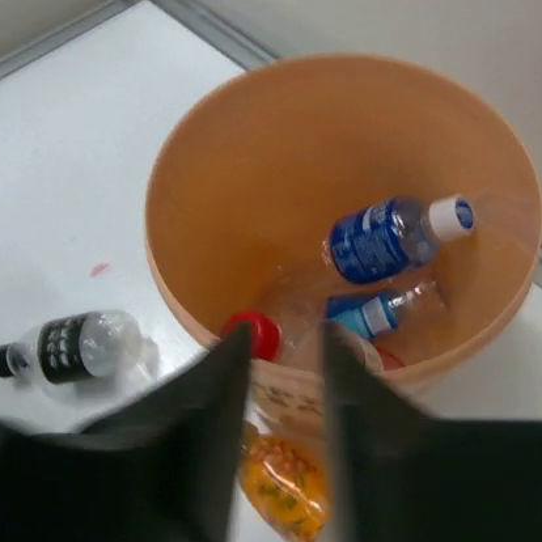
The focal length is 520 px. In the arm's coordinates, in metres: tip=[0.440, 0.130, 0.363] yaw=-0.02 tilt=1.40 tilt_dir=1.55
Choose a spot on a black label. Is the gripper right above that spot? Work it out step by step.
Black label: pixel (59, 342)
Spot straight below the gripper: (305, 479)
Gap right in the image ≈ -0.220 m
Gap up in the image ≈ 0.112 m
Image right, in the arm's axes = (cos(yaw), sin(yaw)) = (cos(-0.02), sin(-0.02)) = (1.000, -0.020)
Image up, in the arm's axes = (-sin(yaw), cos(yaw)) = (0.020, 1.000)
Move = gap right · image right + gap up · image up = -0.220 · (1.000, -0.020) + 0.112 · (0.020, 1.000) = (-0.218, 0.116) m
Target = tip + move = (0.440, 0.130) + (-0.218, 0.116) = (0.222, 0.246) m
Length of the move = √((-0.218)² + 0.116²) = 0.247 m
Lined up (within 0.02 m)? 0.247 ≥ 0.02, so no
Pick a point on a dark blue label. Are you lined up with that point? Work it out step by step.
Dark blue label: pixel (367, 252)
Spot straight below the gripper: (305, 479)
Gap right in the image ≈ 0.049 m
Gap up in the image ≈ 0.156 m
Image right, in the arm's axes = (cos(yaw), sin(yaw)) = (cos(-0.02), sin(-0.02)) = (1.000, -0.020)
Image up, in the arm's axes = (-sin(yaw), cos(yaw)) = (0.020, 1.000)
Move = gap right · image right + gap up · image up = 0.049 · (1.000, -0.020) + 0.156 · (0.020, 1.000) = (0.052, 0.155) m
Target = tip + move = (0.440, 0.130) + (0.052, 0.155) = (0.492, 0.285) m
Length of the move = √(0.052² + 0.155²) = 0.163 m
Lined up (within 0.02 m)? 0.163 ≥ 0.02, so no
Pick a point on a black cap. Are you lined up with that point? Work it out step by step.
Black cap: pixel (0, 355)
Spot straight below the gripper: (305, 479)
Gap right in the image ≈ -0.287 m
Gap up in the image ≈ 0.109 m
Image right, in the arm's axes = (cos(yaw), sin(yaw)) = (cos(-0.02), sin(-0.02)) = (1.000, -0.020)
Image up, in the arm's axes = (-sin(yaw), cos(yaw)) = (0.020, 1.000)
Move = gap right · image right + gap up · image up = -0.287 · (1.000, -0.020) + 0.109 · (0.020, 1.000) = (-0.285, 0.115) m
Target = tip + move = (0.440, 0.130) + (-0.285, 0.115) = (0.155, 0.245) m
Length of the move = √((-0.285)² + 0.115²) = 0.307 m
Lined up (within 0.02 m)? 0.307 ≥ 0.02, so no
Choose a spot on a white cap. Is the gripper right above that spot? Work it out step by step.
White cap: pixel (448, 215)
Spot straight below the gripper: (305, 479)
Gap right in the image ≈ 0.102 m
Gap up in the image ≈ 0.157 m
Image right, in the arm's axes = (cos(yaw), sin(yaw)) = (cos(-0.02), sin(-0.02)) = (1.000, -0.020)
Image up, in the arm's axes = (-sin(yaw), cos(yaw)) = (0.020, 1.000)
Move = gap right · image right + gap up · image up = 0.102 · (1.000, -0.020) + 0.157 · (0.020, 1.000) = (0.105, 0.155) m
Target = tip + move = (0.440, 0.130) + (0.105, 0.155) = (0.545, 0.285) m
Length of the move = √(0.105² + 0.155²) = 0.187 m
Lined up (within 0.02 m)? 0.187 ≥ 0.02, so no
